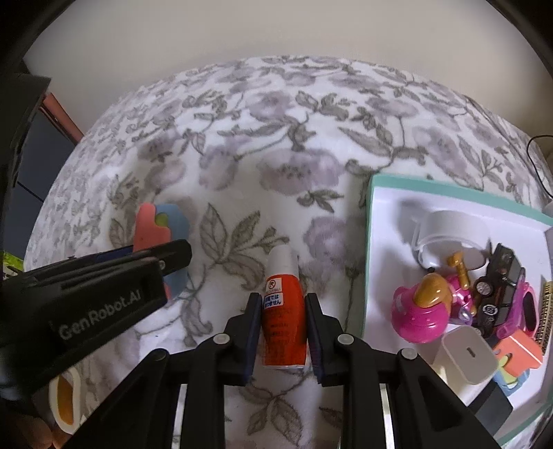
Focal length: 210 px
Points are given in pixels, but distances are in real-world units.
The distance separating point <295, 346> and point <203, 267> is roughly 4.0 inches.
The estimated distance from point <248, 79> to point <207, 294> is 12.9 inches.
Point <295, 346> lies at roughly 3.9 inches from the camera.
